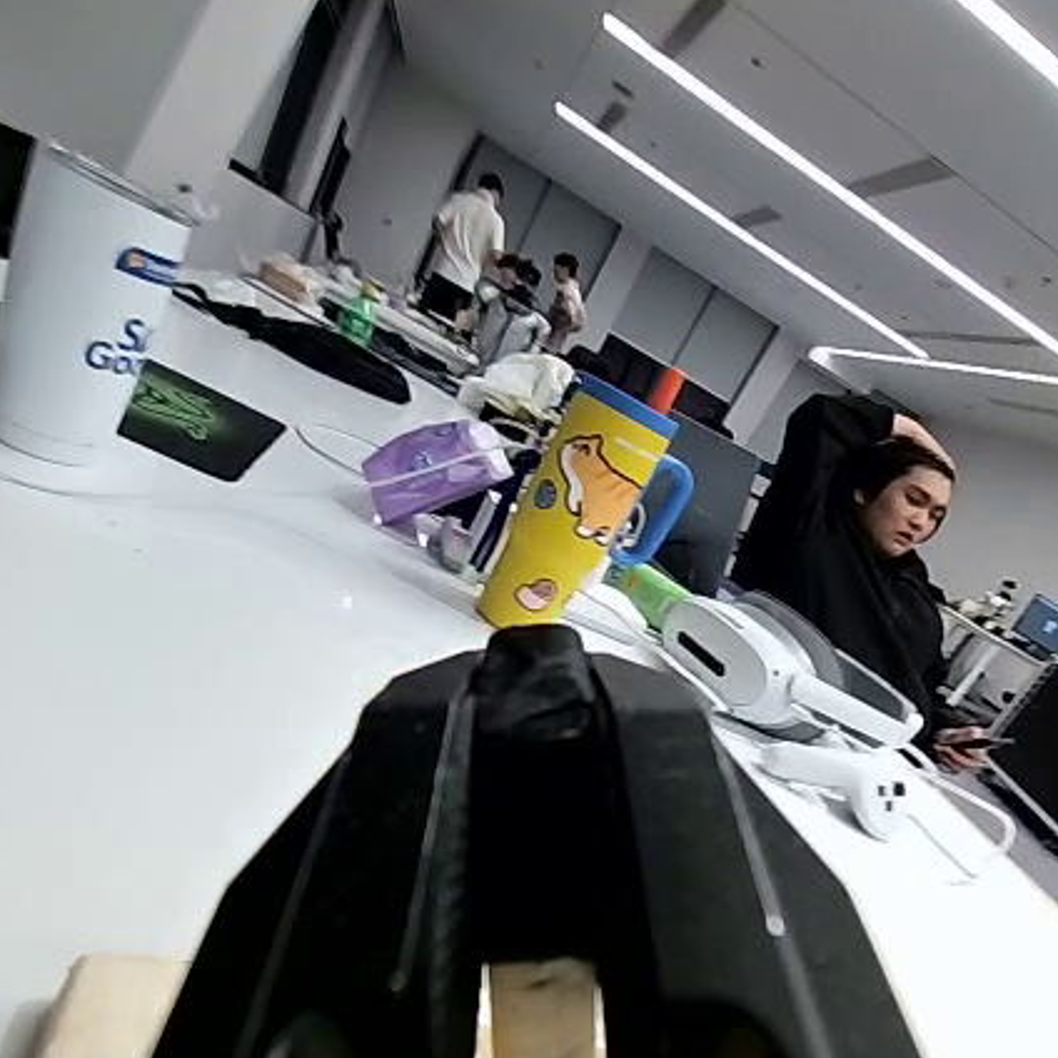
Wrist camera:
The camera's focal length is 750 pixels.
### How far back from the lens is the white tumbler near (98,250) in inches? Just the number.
16.7

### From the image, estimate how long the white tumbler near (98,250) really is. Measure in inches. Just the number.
6.6

